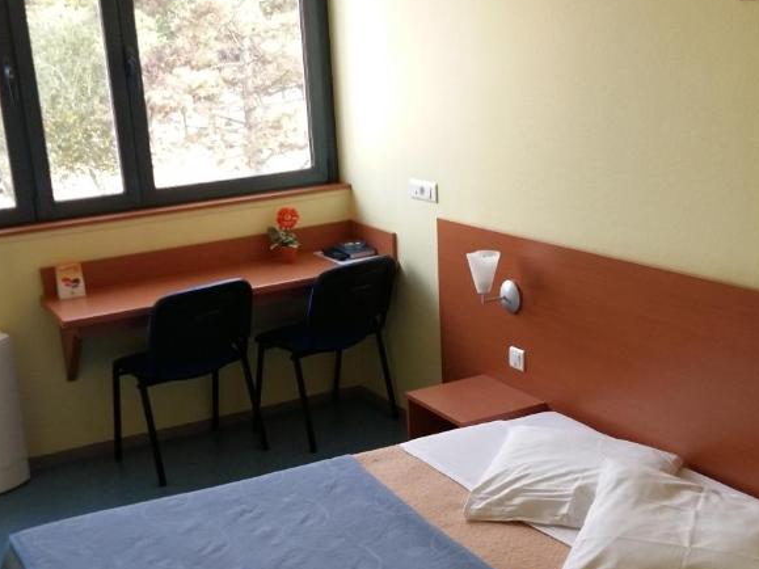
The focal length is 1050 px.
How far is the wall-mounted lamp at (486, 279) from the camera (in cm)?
376.8
